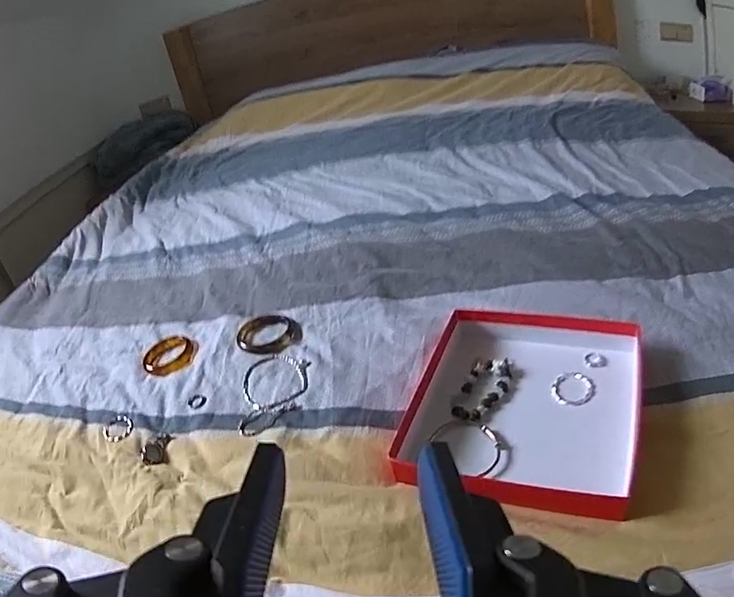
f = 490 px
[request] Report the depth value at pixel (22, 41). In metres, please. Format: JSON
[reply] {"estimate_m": 1.42}
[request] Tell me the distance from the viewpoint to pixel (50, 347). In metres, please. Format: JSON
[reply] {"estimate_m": 0.70}
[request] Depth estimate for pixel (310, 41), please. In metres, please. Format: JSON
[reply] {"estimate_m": 1.79}
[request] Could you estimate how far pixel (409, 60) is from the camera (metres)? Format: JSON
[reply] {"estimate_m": 1.60}
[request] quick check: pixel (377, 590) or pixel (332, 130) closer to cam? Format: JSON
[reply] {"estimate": "pixel (377, 590)"}
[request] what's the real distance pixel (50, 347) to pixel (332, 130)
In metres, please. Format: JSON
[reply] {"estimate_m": 1.01}
